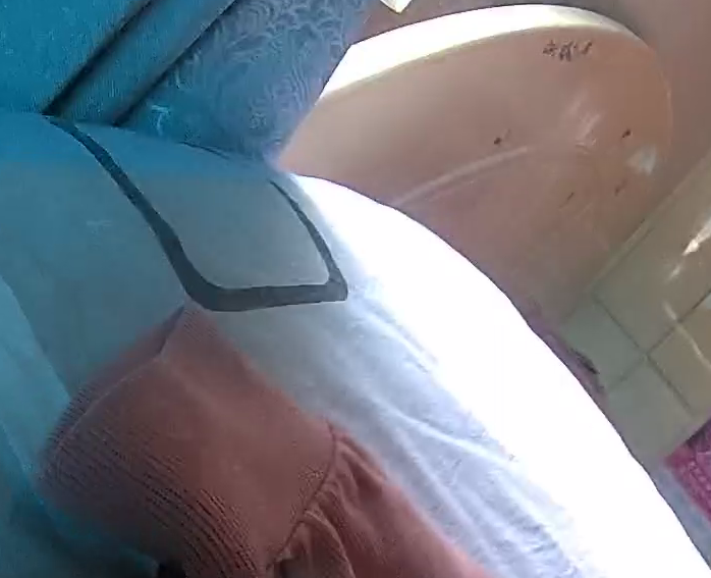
how far away is the spot at pixel <594, 95> from the camera in this shot
No need to be exact. Tell me briefly.
Answer: Roughly 107cm.
Please determine how far apart the spot at pixel <625, 352> and the spot at pixel <594, 95> are. No need to be exact. Tell me briefly.
Answer: About 161cm.
How far away does the spot at pixel <439, 42> sit from the point where this was shot? No need to be exact. Tell me briefly.
Answer: Around 69cm.
What distance separates the spot at pixel <636, 119> from the camera? No need to be exact. Tell me briefly.
Answer: 131cm, roughly.
How far does the spot at pixel <493, 261> lie from the point of view of this shot? No need to be exact. Tell me briefly.
Answer: About 137cm.
I want to know how far the spot at pixel <694, 433> is from the camera. No need to be exact. Tell me briefly.
Answer: Looks like 237cm.
Estimate how far from the lens the spot at pixel <682, 421> is. No need to be exact. Answer in a sentence.
Answer: The spot at pixel <682, 421> sits about 239cm away.
